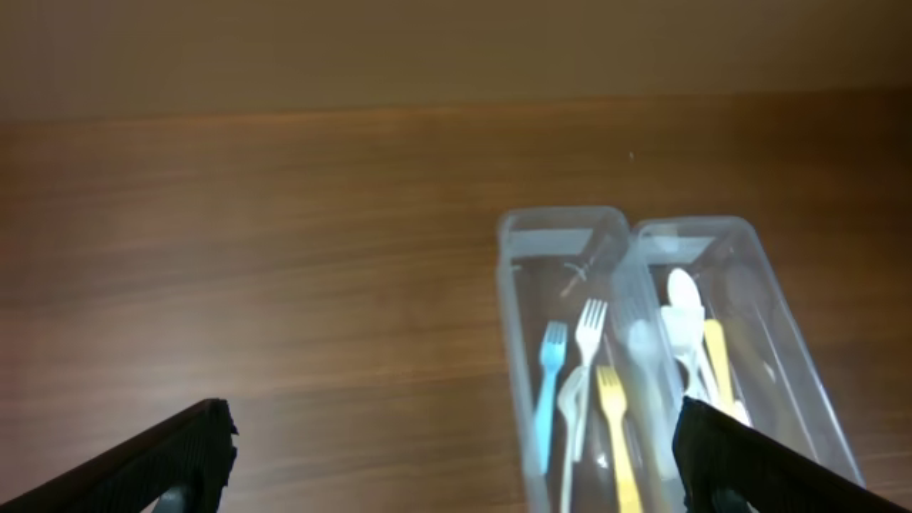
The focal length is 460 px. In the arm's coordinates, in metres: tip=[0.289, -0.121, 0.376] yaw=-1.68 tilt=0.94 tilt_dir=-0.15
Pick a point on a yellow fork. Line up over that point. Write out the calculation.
Yellow fork: at (613, 394)
Where the gripper would land: (432, 483)
Gap right in the picture: about 0.187 m
Gap up in the picture: about 0.085 m
Picture right, in the arm's axes = (cos(yaw), sin(yaw)) = (cos(-1.68), sin(-1.68)) = (-0.109, -0.994)
Picture up, in the arm's axes = (-sin(yaw), cos(yaw)) = (0.994, -0.109)
Move = gap right * picture right + gap up * picture up = 0.187 * (-0.109, -0.994) + 0.085 * (0.994, -0.109) = (0.064, -0.195) m
Goal = tip + move = (0.289, -0.121) + (0.064, -0.195) = (0.353, -0.316) m
Distance to move = sqrt(0.064^2 + (-0.195)^2) = 0.205 m
Lined up to begin with (within 0.02 m)? 0.205 >= 0.02, so no
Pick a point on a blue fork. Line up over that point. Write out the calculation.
Blue fork: at (552, 356)
Where the gripper would land: (432, 483)
Gap right in the picture: about 0.126 m
Gap up in the picture: about 0.125 m
Picture right, in the arm's axes = (cos(yaw), sin(yaw)) = (cos(-1.68), sin(-1.68)) = (-0.109, -0.994)
Picture up, in the arm's axes = (-sin(yaw), cos(yaw)) = (0.994, -0.109)
Move = gap right * picture right + gap up * picture up = 0.126 * (-0.109, -0.994) + 0.125 * (0.994, -0.109) = (0.111, -0.139) m
Goal = tip + move = (0.289, -0.121) + (0.111, -0.139) = (0.400, -0.260) m
Distance to move = sqrt(0.111^2 + (-0.139)^2) = 0.178 m
Lined up to begin with (within 0.02 m)? 0.178 >= 0.02, so no
